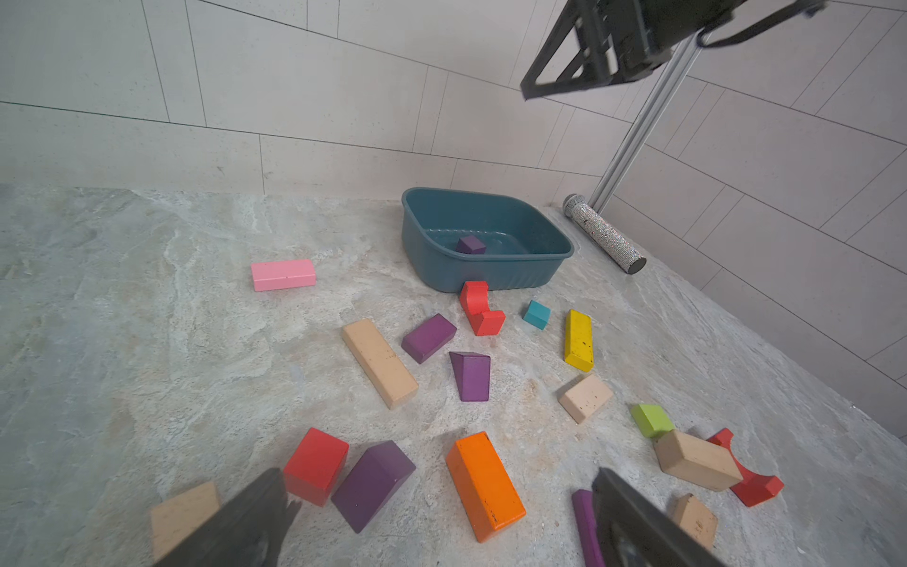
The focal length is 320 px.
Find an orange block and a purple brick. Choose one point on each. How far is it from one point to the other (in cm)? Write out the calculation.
Orange block: at (489, 497), depth ≈ 21.8 cm
Purple brick: at (382, 469), depth ≈ 21.0 cm
Offset across the image ≈ 7.5 cm
Depth offset = 21.8 - 21.0 = 0.8 cm
Distance = √(offset across the image² + depth offset²) = √(7.5² + 0.8²) = 7.5 cm
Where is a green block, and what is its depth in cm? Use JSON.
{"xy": [653, 422], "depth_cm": 32.4}
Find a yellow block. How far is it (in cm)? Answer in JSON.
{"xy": [577, 345], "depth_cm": 37.8}
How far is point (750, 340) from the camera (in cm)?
54.5
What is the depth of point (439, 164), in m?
0.584
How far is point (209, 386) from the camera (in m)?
0.246
